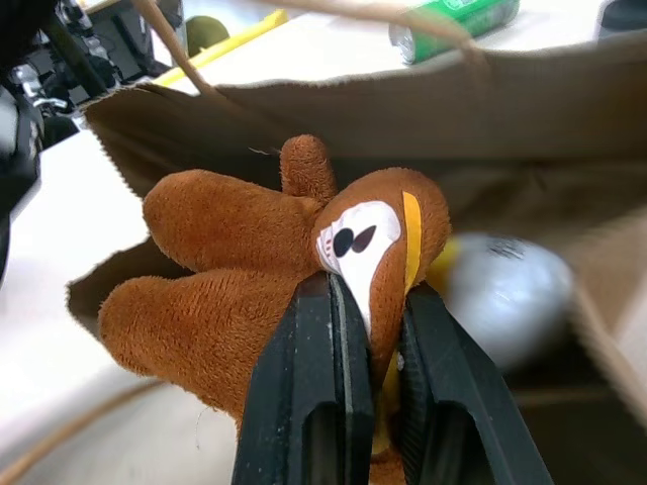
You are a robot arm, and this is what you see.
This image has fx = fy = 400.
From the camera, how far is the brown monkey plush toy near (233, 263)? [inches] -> 4.5 inches.
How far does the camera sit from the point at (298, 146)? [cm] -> 13.9 centimeters.
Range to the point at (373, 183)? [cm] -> 9.7 centimeters.
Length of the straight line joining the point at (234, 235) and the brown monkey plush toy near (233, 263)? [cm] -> 0.8 centimeters.
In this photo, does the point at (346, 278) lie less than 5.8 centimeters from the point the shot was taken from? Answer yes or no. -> No.
